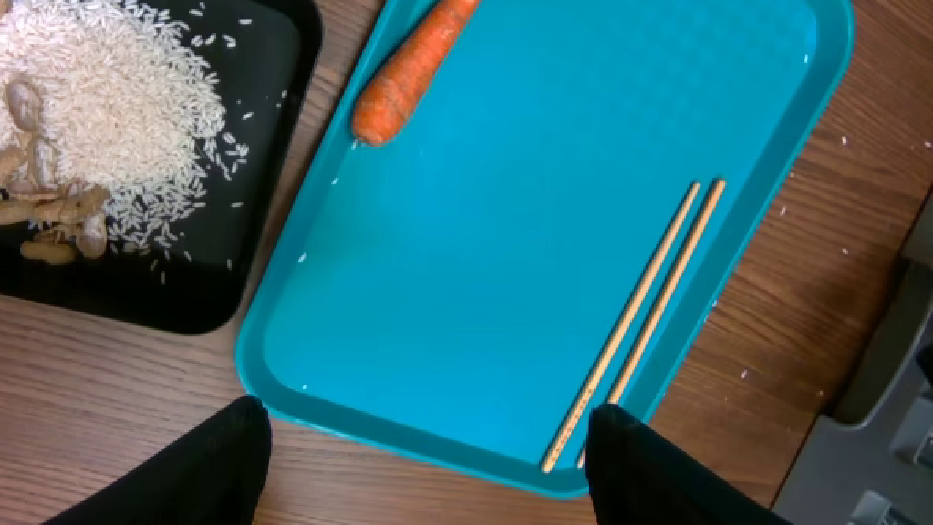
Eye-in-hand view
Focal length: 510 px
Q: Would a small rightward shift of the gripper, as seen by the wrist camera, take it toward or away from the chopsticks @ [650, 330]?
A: toward
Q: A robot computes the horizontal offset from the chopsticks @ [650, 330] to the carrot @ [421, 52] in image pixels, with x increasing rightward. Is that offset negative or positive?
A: negative
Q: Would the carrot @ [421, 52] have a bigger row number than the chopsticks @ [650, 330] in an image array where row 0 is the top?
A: no
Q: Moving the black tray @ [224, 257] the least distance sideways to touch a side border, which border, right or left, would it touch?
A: left
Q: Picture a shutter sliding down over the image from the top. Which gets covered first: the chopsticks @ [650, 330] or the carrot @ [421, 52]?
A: the carrot
